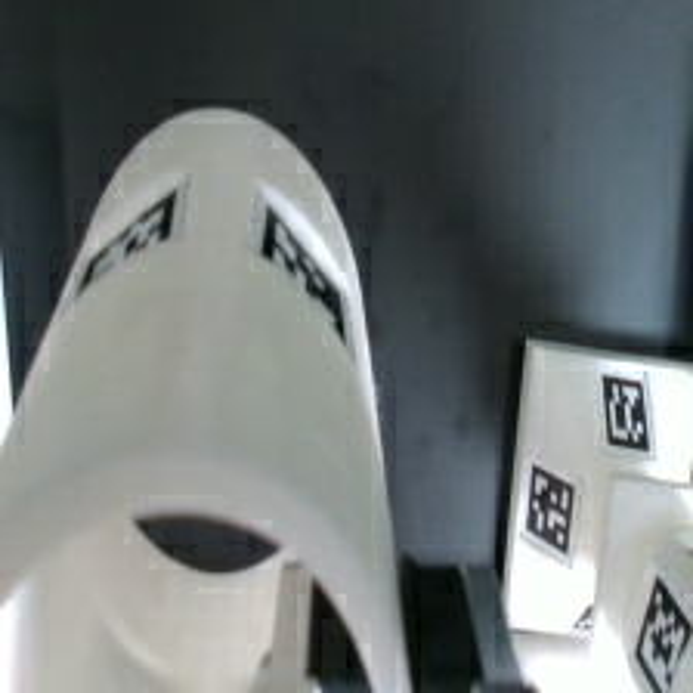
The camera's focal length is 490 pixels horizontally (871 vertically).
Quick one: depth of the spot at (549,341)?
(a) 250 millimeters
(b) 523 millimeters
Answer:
a
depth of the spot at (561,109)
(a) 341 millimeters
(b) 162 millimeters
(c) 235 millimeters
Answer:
c
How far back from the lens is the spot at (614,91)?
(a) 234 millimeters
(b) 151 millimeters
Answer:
a
